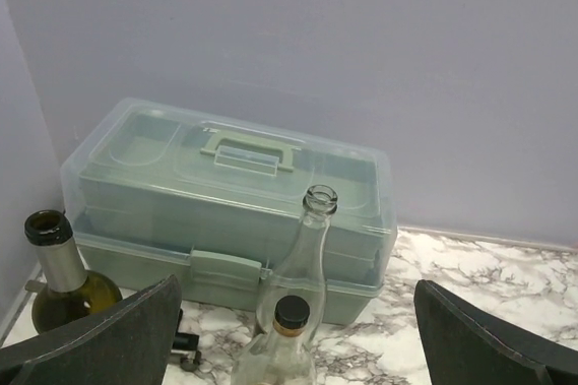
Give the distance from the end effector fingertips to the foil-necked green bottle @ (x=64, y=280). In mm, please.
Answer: approximately 261 millimetres
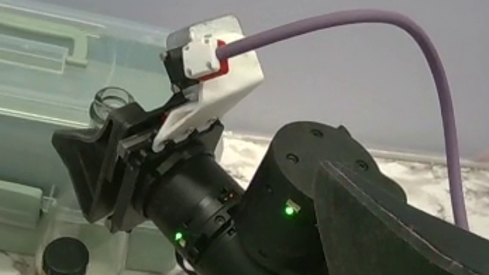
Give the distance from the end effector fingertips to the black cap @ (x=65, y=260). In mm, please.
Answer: approximately 211 millimetres
